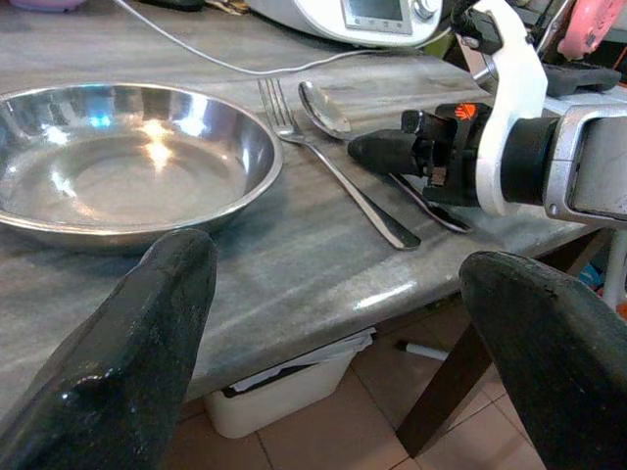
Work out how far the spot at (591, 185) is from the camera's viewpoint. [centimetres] 18.2 cm
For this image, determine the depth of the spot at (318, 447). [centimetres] 83.9 cm
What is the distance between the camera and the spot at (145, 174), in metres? 0.238 m
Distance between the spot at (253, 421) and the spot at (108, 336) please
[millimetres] 856 mm
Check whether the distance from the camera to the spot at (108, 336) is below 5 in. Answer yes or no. yes
